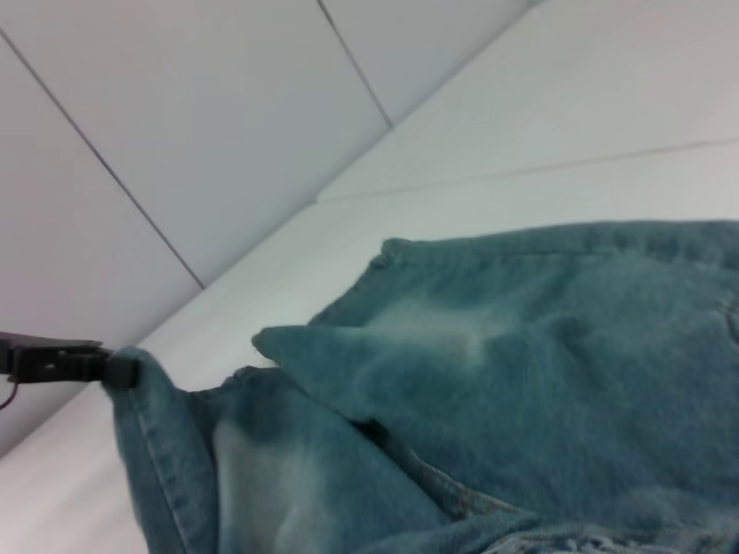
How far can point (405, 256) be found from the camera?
618 mm

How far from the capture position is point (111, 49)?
84.9cm

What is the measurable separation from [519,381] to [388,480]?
0.09m

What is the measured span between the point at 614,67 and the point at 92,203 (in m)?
0.62

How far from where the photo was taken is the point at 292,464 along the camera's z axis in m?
0.43

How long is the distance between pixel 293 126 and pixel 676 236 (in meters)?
0.69

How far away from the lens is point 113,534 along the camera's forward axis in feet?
1.66

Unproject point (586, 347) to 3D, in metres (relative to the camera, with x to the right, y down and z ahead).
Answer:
(0.108, 0.036, 0.364)

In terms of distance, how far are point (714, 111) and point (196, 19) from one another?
0.64 m

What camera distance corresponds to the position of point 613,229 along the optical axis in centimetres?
44.9

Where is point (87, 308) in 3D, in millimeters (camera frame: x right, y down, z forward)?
(-352, 37, 857)

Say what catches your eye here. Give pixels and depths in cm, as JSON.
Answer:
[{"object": "shorts", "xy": [520, 369], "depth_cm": 37.5}, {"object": "pale panelled wall", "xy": [174, 128], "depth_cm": 90.1}]

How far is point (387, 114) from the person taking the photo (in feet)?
3.59

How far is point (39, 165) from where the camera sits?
0.81m

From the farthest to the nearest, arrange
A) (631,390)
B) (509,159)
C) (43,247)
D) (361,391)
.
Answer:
(43,247) → (509,159) → (361,391) → (631,390)

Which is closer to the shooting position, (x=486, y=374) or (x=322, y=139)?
(x=486, y=374)

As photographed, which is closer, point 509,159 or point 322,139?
point 509,159

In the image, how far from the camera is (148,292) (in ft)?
2.95
